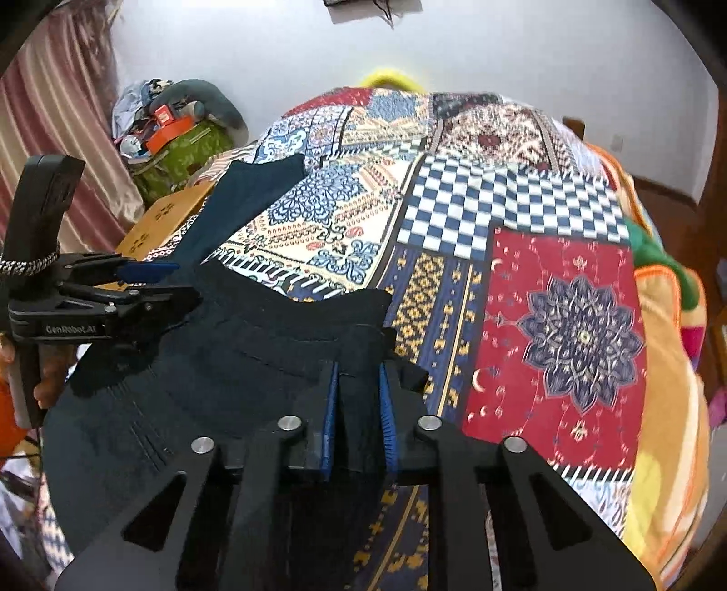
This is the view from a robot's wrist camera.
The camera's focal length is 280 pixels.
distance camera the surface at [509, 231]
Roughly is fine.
242 mm

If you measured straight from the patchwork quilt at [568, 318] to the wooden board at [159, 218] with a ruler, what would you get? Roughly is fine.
930 mm

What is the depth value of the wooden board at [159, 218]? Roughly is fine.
662 mm

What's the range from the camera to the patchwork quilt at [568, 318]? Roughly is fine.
180 mm

